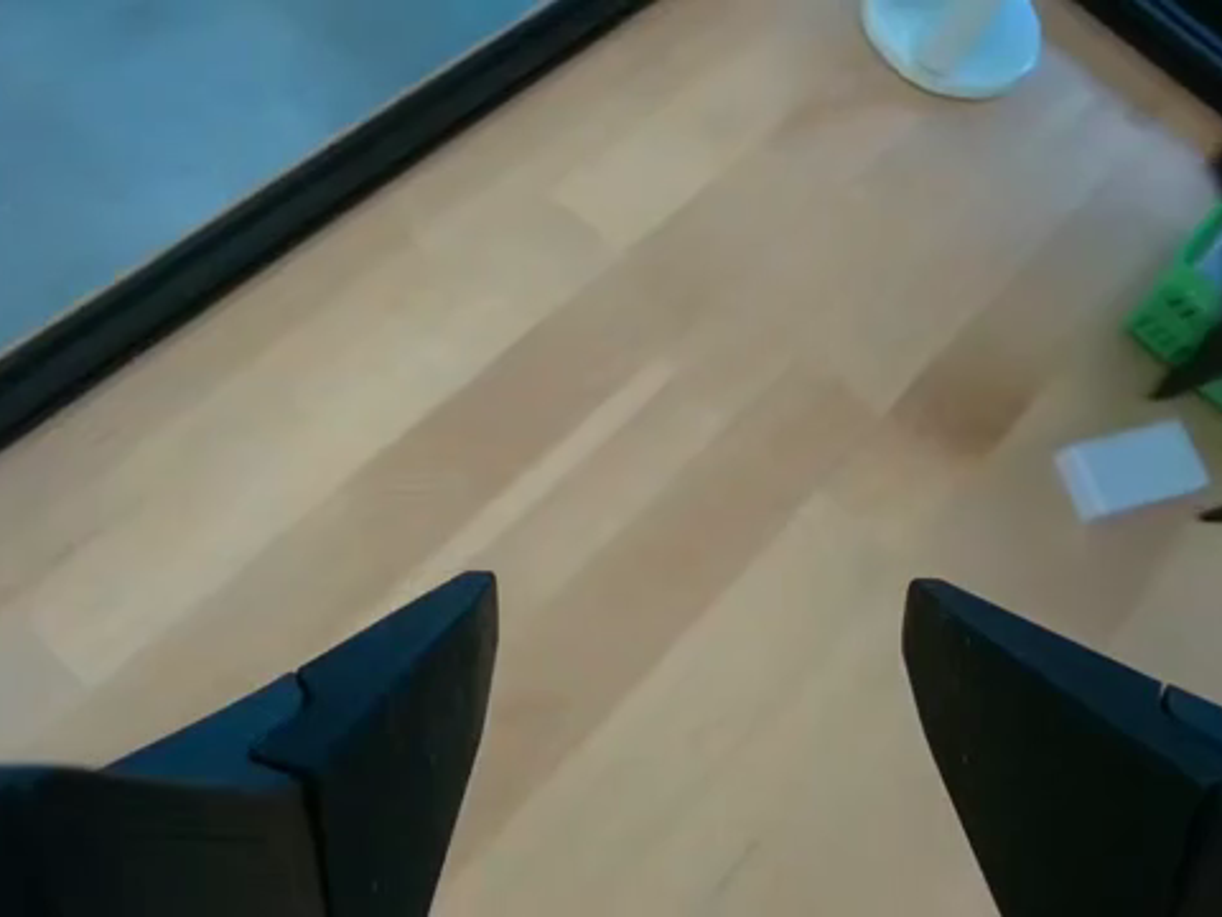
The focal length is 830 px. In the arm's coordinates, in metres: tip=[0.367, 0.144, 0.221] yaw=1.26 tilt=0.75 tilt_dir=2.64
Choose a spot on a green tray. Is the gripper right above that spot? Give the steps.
Green tray: pixel (1182, 306)
Spot straight below the gripper: (548, 735)
Offset right in the picture ≈ 0.295 m
Offset up in the picture ≈ 0.197 m
Picture right, in the arm's axes = (cos(yaw), sin(yaw)) = (cos(1.26), sin(1.26)) = (0.306, 0.952)
Picture up, in the arm's axes = (-sin(yaw), cos(yaw)) = (-0.952, 0.306)
Move = offset right · picture right + offset up · picture up = 0.295 · (0.306, 0.952) + 0.197 · (-0.952, 0.306) = (-0.097, 0.341) m
Goal = tip + move = (0.367, 0.144) + (-0.097, 0.341) = (0.270, 0.485) m
Distance to move = √((-0.097)² + 0.341²) = 0.355 m
Lined up (within 0.02 m)? 0.355 ≥ 0.02, so no
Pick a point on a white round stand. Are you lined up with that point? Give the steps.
White round stand: pixel (961, 47)
Spot straight below the gripper: (548, 735)
Offset right in the picture ≈ 0.201 m
Offset up in the picture ≈ 0.343 m
Picture right, in the arm's axes = (cos(yaw), sin(yaw)) = (cos(1.26), sin(1.26)) = (0.306, 0.952)
Picture up, in the arm's axes = (-sin(yaw), cos(yaw)) = (-0.952, 0.306)
Move = offset right · picture right + offset up · picture up = 0.201 · (0.306, 0.952) + 0.343 · (-0.952, 0.306) = (-0.265, 0.296) m
Goal = tip + move = (0.367, 0.144) + (-0.265, 0.296) = (0.102, 0.440) m
Distance to move = √((-0.265)² + 0.296²) = 0.397 m
Lined up (within 0.02 m)? 0.397 ≥ 0.02, so no
